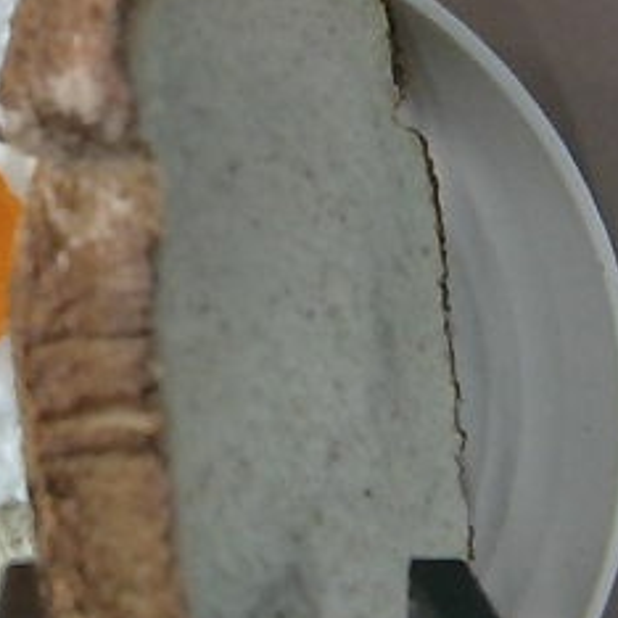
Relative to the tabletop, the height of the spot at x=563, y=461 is 2 centimeters.
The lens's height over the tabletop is 22 centimeters.
